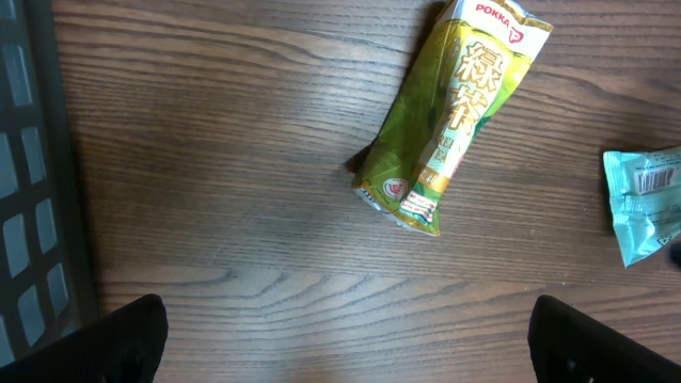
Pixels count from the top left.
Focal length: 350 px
I need the actual distance from point x=49, y=29 to point x=461, y=293, not the on-screen one. Give it in centimeters. No need to be exact. Tell me briefly.
roughly 32 cm
I need the actual distance from point x=207, y=49 to point x=387, y=51, not the on-screen one. Give it in centimeters. No need to be exact. Tell me briefly.
roughly 11 cm
I need the actual distance from point x=19, y=107 to point x=235, y=84, not the on-screen one. Give it in centimeters. No need to be exact. Tell me briefly.
roughly 10 cm
What's the depth to point x=19, y=107? Give it in centimeters. No need to be exact. Tell me briefly.
Estimated at 16 cm.
Depth estimate for point x=49, y=29, please. Give it in centimeters. No need to be exact. Tell me briefly.
It's roughly 19 cm from the lens.
What's the camera depth reading for point x=207, y=49? Give it in centimeters. No need to be exact. Tell me briefly.
Close to 21 cm.
Which is nearer to the camera, would you say: point x=233, y=34 or point x=461, y=293? Tell me briefly.
Point x=233, y=34 is closer.
